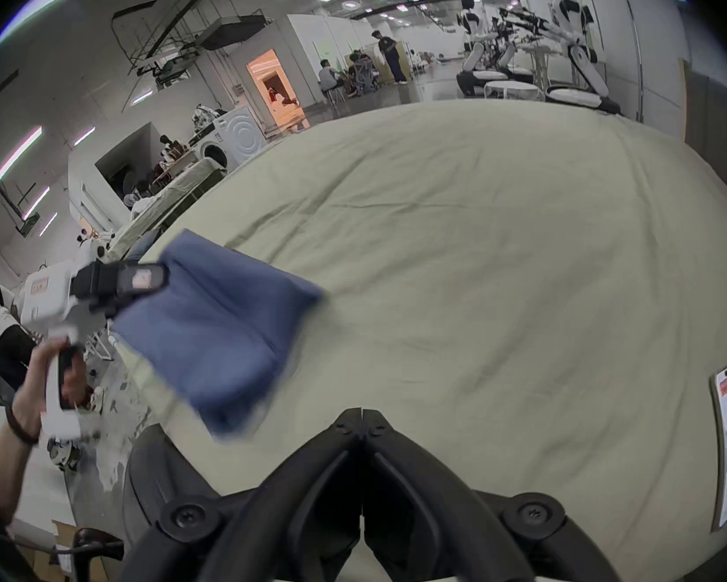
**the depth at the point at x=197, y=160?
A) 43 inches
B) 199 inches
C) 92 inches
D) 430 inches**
C

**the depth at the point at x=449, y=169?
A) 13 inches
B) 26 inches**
A

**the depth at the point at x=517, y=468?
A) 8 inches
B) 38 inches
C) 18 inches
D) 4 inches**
D

